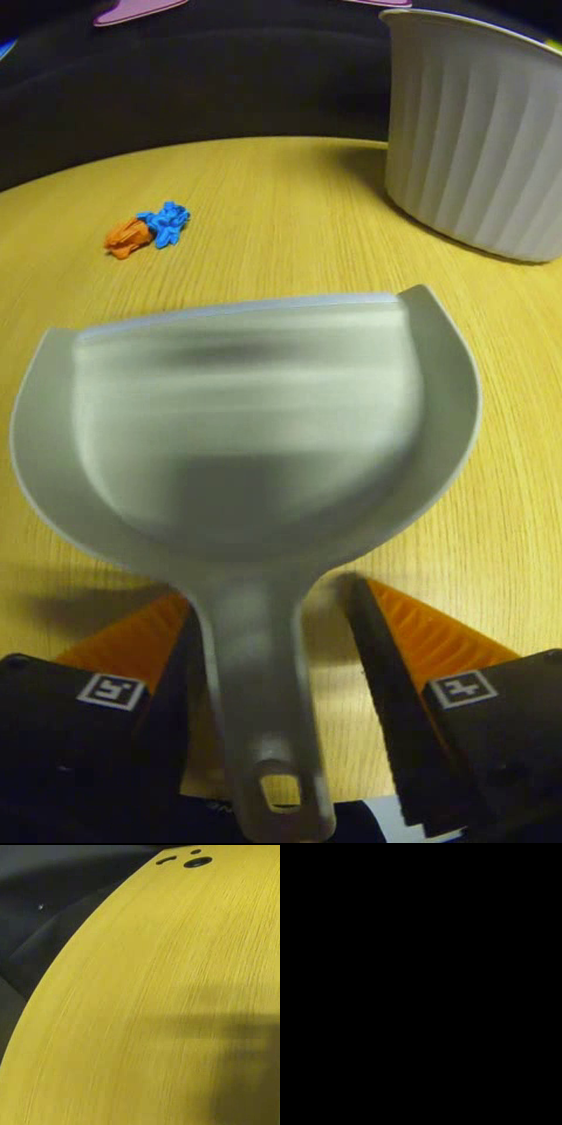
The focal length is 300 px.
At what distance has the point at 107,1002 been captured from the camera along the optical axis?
31.4 cm

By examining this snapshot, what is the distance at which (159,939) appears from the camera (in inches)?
14.00

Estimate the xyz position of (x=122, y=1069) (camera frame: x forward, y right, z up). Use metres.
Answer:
(0.248, -0.018, -0.077)

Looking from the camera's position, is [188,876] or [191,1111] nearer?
[191,1111]

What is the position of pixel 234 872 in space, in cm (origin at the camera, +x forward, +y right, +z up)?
(43.4, 12.3, 20.5)

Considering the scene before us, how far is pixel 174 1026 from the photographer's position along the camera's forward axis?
0.26m

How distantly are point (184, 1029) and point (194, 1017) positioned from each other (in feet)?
0.05

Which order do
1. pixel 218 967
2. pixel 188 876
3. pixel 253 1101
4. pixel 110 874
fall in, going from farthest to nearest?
pixel 110 874 → pixel 188 876 → pixel 218 967 → pixel 253 1101

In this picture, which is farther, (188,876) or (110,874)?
(110,874)

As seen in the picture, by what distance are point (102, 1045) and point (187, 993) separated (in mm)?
97

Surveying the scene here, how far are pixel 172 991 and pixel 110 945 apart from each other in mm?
140

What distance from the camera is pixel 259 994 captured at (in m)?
0.24

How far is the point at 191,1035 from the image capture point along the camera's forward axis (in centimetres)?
24.1

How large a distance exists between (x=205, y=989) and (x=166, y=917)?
161 millimetres

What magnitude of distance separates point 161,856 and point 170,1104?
57.1cm

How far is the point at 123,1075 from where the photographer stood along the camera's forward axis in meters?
0.24

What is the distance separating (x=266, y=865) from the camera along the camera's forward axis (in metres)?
0.42

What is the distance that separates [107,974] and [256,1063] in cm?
20.7

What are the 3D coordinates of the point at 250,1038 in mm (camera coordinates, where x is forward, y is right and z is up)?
(215, 86, -47)

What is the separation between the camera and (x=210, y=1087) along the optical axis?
201 mm

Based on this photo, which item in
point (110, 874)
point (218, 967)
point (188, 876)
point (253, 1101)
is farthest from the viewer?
point (110, 874)

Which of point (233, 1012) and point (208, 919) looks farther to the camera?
point (208, 919)

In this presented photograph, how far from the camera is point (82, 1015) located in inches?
12.53
